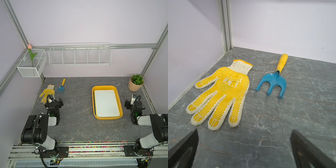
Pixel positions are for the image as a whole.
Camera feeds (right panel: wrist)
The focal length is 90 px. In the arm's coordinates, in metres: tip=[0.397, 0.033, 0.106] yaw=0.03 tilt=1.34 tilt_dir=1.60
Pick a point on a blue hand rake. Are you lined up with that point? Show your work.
Blue hand rake: pixel (275, 81)
Going straight down, the gripper lands at: (241, 161)
Gap right in the picture ≈ 0.097 m
Gap up in the picture ≈ 0.172 m
Picture right, in the arm's axes = (cos(yaw), sin(yaw)) = (cos(0.03), sin(0.03)) = (1.000, 0.030)
Picture up, in the arm's axes = (-sin(yaw), cos(yaw)) = (-0.030, 1.000)
Move = gap right · picture right + gap up · picture up = 0.097 · (1.000, 0.030) + 0.172 · (-0.030, 1.000) = (0.092, 0.175) m
Goal = tip + move = (0.397, 0.033) + (0.092, 0.175) = (0.489, 0.208) m
Length of the move = √(0.092² + 0.175²) = 0.198 m
Lined up (within 0.02 m)? 0.198 ≥ 0.02, so no
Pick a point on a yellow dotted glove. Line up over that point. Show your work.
Yellow dotted glove: pixel (221, 93)
Going straight down, the gripper lands at: (241, 161)
Gap right in the picture ≈ -0.055 m
Gap up in the picture ≈ 0.136 m
Picture right, in the arm's axes = (cos(yaw), sin(yaw)) = (cos(0.03), sin(0.03)) = (1.000, 0.030)
Picture up, in the arm's axes = (-sin(yaw), cos(yaw)) = (-0.030, 1.000)
Move = gap right · picture right + gap up · picture up = -0.055 · (1.000, 0.030) + 0.136 · (-0.030, 1.000) = (-0.059, 0.134) m
Goal = tip + move = (0.397, 0.033) + (-0.059, 0.134) = (0.338, 0.167) m
Length of the move = √((-0.059)² + 0.134²) = 0.146 m
Lined up to begin with (within 0.02 m)? 0.146 ≥ 0.02, so no
